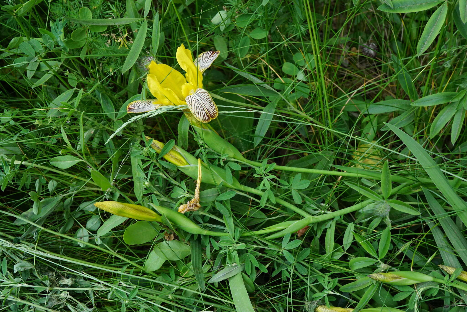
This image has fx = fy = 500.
So how far away from us is the yellow iris flower at pixel (180,85) in this picture in inches? 13.1 inches
How far off is the brown-veined white petal at pixel (143,105) from whoever took this picture in inches? 12.9 inches
distance camera the broad green leaf at pixel (104,21)
Give it in inches. 13.1 inches
How far does the camera sit from pixel (28,234) in inches? 14.5 inches
Along the viewing direction, how far away is the vetch leaf at pixel (135,47) in inches? 13.1 inches
